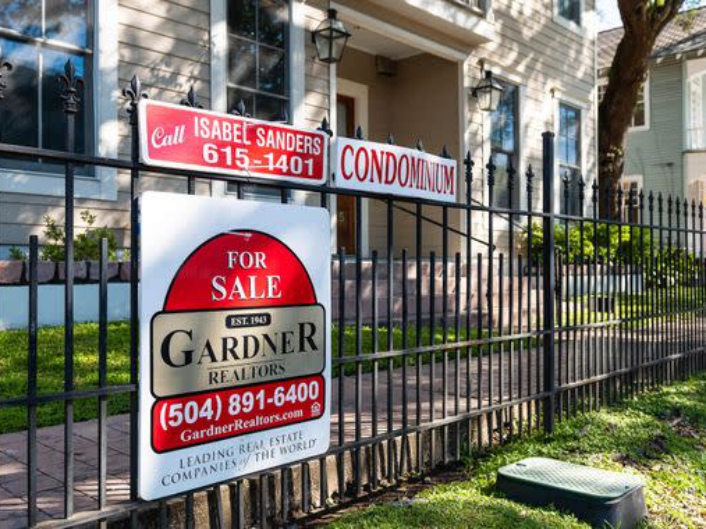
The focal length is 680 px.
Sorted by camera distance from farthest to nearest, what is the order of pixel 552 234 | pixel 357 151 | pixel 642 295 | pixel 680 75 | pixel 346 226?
pixel 680 75, pixel 346 226, pixel 642 295, pixel 552 234, pixel 357 151

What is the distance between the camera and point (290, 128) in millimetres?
3006

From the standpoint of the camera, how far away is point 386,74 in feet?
39.7

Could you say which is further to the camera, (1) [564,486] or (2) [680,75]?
(2) [680,75]

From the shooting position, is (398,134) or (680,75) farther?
(680,75)

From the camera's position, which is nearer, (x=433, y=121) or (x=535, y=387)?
(x=535, y=387)

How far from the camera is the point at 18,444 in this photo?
3.66m

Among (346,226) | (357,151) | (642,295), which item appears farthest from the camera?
(346,226)

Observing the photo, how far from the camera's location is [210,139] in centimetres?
270

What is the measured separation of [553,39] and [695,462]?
1135 cm

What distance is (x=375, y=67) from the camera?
470 inches

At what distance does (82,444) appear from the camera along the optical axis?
143 inches

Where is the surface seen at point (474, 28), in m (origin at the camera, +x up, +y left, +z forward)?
(3.87, -1.99, 11.06)

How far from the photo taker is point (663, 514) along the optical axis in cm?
350

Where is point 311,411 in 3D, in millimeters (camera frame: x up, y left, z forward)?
(-668, 190, 3083)

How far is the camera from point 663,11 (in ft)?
43.1

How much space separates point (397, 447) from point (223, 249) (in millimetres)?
1679

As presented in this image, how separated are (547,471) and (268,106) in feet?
21.0

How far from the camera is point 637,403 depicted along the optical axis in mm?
5264

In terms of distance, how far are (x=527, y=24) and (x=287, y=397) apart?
11786 mm

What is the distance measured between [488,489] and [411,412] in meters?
1.05

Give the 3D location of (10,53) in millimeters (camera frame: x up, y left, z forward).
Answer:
(1999, 3244, 6479)

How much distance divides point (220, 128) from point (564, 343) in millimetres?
3159
